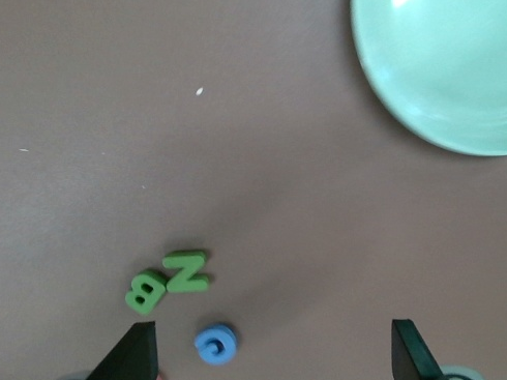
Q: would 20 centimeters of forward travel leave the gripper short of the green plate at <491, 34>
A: no
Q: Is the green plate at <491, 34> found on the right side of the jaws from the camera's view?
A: yes
